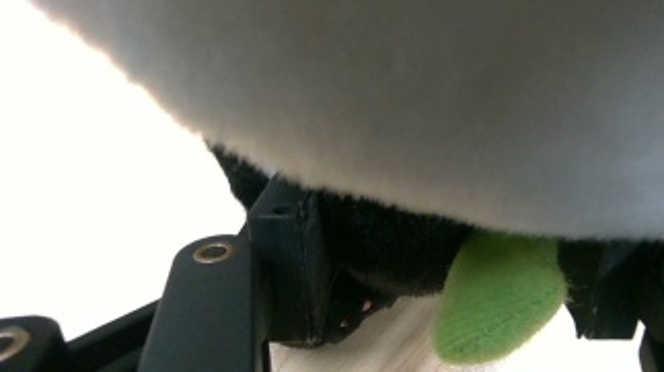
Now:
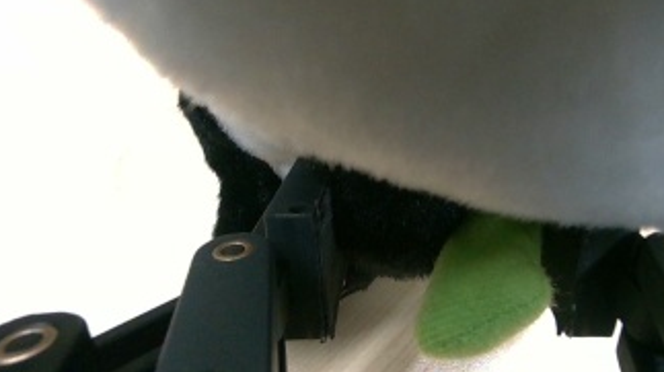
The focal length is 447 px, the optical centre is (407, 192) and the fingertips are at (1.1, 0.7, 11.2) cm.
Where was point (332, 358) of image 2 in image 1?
out of view
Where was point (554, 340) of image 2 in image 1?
[572, 343]
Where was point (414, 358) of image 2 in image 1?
out of view
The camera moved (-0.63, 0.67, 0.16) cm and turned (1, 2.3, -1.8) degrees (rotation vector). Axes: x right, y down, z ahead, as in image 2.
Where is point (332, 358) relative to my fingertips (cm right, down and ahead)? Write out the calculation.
Match in image 1: out of view, so can't triangulate
Depth by eye ≈ 12.5 cm
Right of the camera = (x - centre x) · depth / focal length = (332 - 407) · 12.5 / 447 = -2.1 cm
Down from the camera = (y - centre y) · depth / focal length = (358 - 192) · 12.5 / 447 = 4.6 cm
From the fingertips = (right, down, depth) - fingertips = (-2.1, 4.6, 12.5) - (1.1, 0.7, 11.2) = (-3.2, 3.9, 1.3) cm
If I closed now, would that point be between the fingertips? no
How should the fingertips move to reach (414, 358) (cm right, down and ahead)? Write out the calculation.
Match in image 1: out of view, so can't triangulate
Depth by eye ≈ 12.9 cm
Right of the camera = (x - centre x) · depth / focal length = (414 - 407) · 12.9 / 447 = 0.2 cm
Down from the camera = (y - centre y) · depth / focal length = (358 - 192) · 12.9 / 447 = 4.8 cm
From the fingertips = (right, down, depth) - fingertips = (0.2, 4.8, 12.9) - (1.1, 0.7, 11.2) = (-0.9, 4.1, 1.7) cm
If I closed now, would that point be between the fingertips? no
